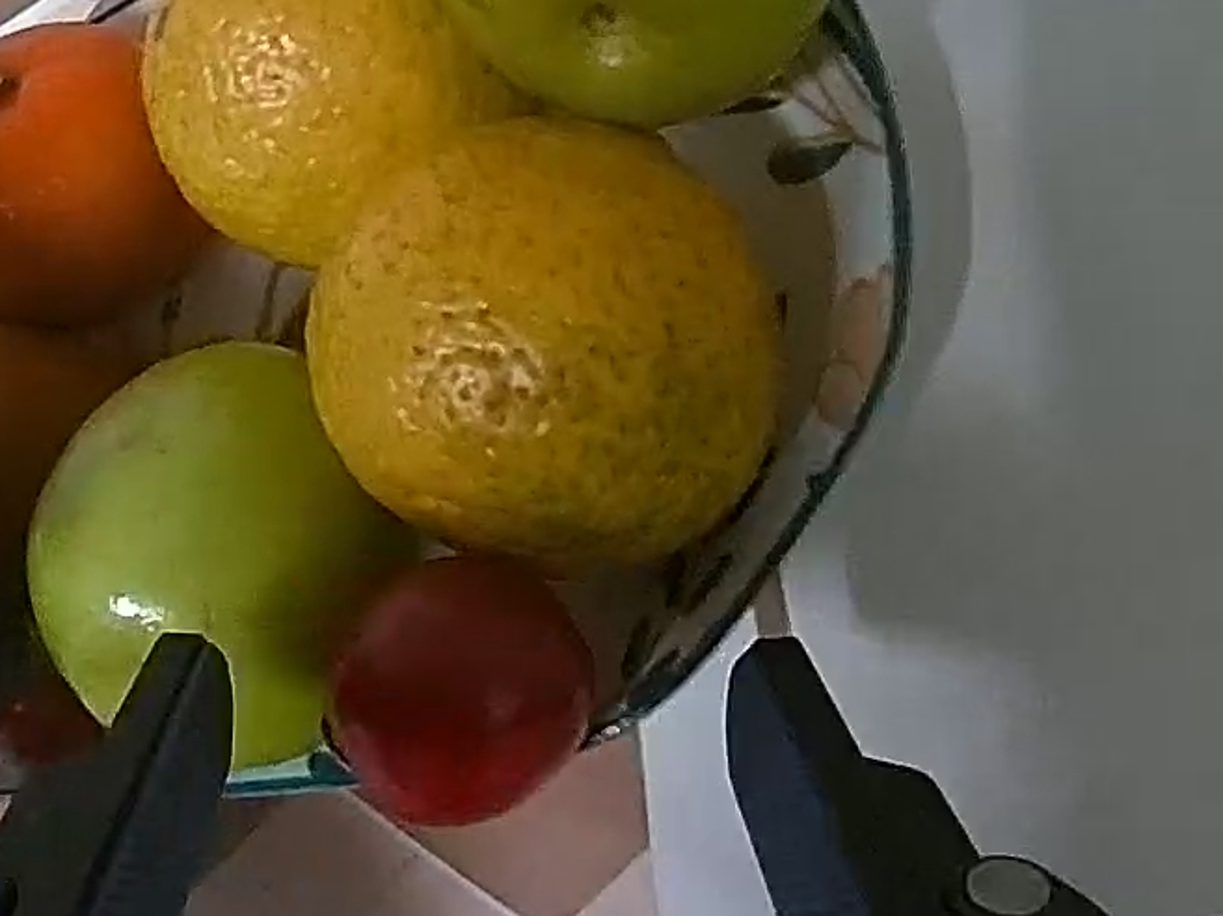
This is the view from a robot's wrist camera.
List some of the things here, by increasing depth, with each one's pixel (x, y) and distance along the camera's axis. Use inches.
1. yellow orange fruit: [553, 341], 4.6 in
2. green apple: [209, 494], 5.5 in

